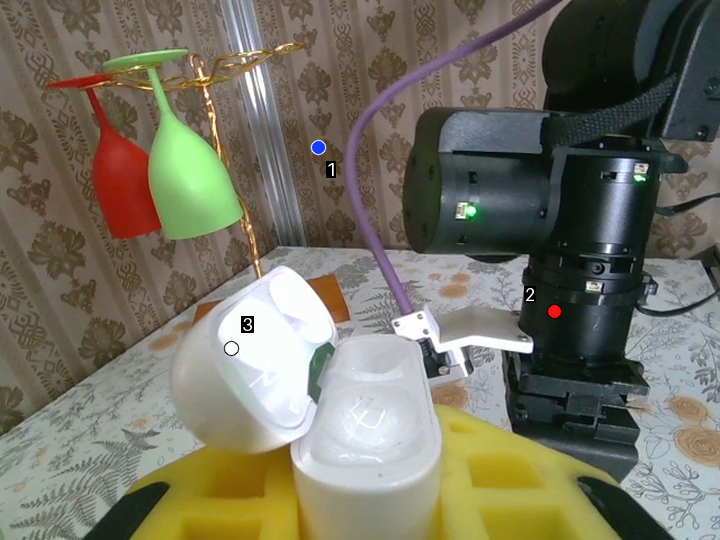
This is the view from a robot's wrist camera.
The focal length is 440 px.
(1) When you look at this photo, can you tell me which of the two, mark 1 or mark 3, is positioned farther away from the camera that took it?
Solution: mark 1
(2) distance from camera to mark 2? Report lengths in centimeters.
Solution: 22.4
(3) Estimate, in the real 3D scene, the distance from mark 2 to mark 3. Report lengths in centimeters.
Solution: 20.0
